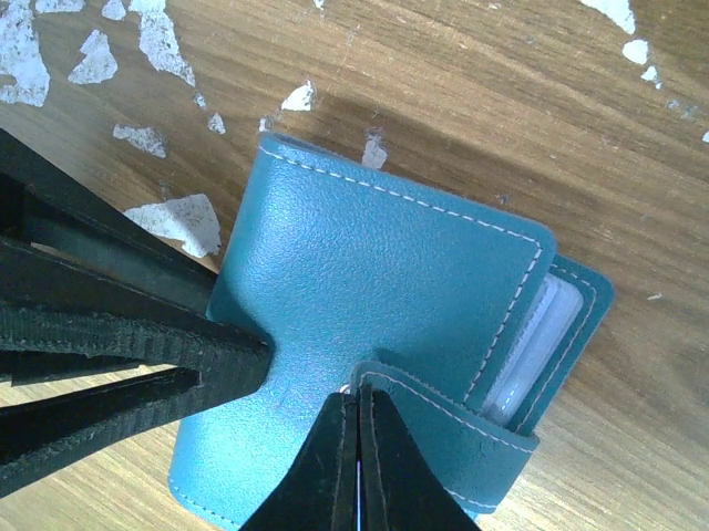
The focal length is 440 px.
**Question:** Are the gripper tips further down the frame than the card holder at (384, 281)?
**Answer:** Yes.

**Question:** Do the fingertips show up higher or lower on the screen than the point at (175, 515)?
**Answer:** In the photo, the fingertips appear higher than the point at (175, 515).

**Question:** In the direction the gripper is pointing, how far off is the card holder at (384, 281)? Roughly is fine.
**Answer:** About 1 centimetre along the axis.

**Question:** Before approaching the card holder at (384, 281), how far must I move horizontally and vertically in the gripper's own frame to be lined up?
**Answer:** Move 0.2 inches to the right and 1.1 inches up.

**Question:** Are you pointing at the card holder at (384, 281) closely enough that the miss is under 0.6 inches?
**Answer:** No.

